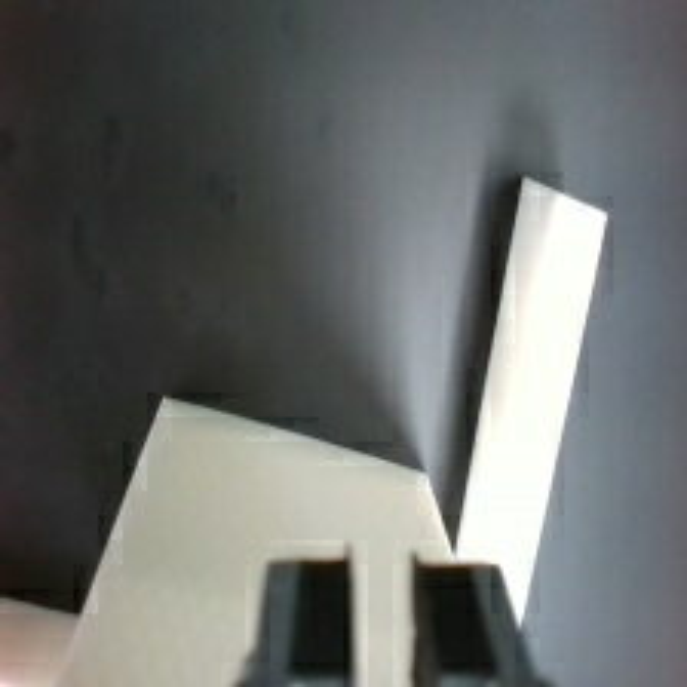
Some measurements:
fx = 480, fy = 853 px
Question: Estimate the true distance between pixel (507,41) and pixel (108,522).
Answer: roughly 20.6 centimetres

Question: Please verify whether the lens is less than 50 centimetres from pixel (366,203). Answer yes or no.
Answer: yes

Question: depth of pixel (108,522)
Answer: roughly 21.5 centimetres

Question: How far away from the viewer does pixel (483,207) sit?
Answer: roughly 20.9 centimetres

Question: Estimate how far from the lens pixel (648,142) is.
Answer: roughly 21.3 centimetres

